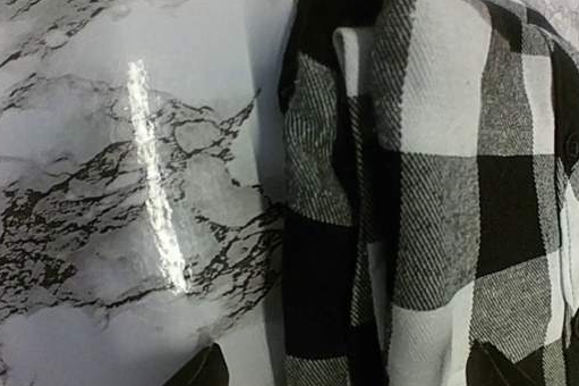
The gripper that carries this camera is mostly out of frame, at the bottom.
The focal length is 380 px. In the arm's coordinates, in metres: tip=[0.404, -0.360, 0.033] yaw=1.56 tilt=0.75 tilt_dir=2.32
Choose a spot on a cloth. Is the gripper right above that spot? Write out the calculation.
Cloth: pixel (461, 149)
Going straight down, the gripper lands at: (340, 364)
Gap right in the picture ≈ 0.022 m
Gap up in the picture ≈ 0.057 m
Picture right, in the arm's axes = (cos(yaw), sin(yaw)) = (cos(1.56), sin(1.56)) = (0.011, 1.000)
Picture up, in the arm's axes = (-sin(yaw), cos(yaw)) = (-1.000, 0.011)
Move = gap right × picture right + gap up × picture up = 0.022 × (0.011, 1.000) + 0.057 × (-1.000, 0.011) = (-0.057, 0.023) m
Goal = tip + move = (0.404, -0.360) + (-0.057, 0.023) = (0.347, -0.337) m
Distance to move = √((-0.057)² + 0.023²) = 0.061 m
Lined up (within 0.02 m)? 0.061 ≥ 0.02, so no
